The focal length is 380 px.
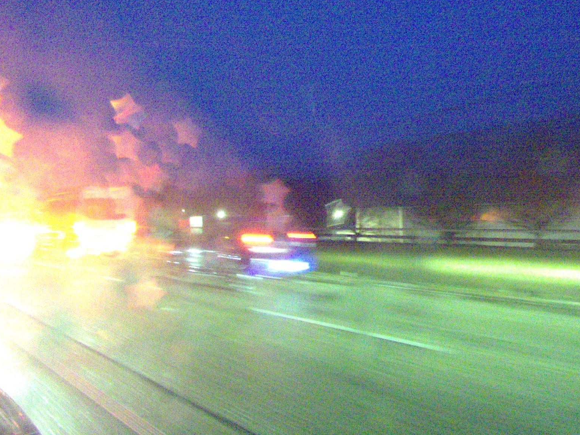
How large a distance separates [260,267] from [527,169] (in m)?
28.9

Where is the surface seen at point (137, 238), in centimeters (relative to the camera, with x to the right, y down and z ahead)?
(-564, 76, 1407)

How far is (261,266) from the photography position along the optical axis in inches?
280

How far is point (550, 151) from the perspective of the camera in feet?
93.6

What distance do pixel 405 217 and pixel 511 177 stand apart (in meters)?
24.9

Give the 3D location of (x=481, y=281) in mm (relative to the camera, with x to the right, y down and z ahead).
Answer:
(3605, 1173, 7002)

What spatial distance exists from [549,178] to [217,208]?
58581mm

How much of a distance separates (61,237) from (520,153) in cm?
3056

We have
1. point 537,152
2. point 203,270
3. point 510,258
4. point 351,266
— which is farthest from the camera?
point 537,152

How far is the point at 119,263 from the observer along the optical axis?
1361 centimetres

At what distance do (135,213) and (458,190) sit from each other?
92.4 feet

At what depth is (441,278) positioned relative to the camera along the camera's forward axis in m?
7.46

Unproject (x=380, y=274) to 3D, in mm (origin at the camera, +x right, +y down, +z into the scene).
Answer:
(2021, 1226, 8305)

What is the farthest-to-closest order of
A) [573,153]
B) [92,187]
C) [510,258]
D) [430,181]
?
[430,181], [573,153], [92,187], [510,258]

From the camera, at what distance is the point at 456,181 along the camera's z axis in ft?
117

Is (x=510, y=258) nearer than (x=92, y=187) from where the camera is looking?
Yes

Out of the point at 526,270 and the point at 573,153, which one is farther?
the point at 573,153

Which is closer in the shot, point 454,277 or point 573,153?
point 454,277

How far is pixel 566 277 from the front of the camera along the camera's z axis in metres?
6.12

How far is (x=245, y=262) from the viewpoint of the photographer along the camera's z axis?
740 cm

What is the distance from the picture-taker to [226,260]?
7.84 m

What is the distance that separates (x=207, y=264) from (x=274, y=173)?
46.4 metres

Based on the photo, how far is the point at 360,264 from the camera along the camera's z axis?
8753mm
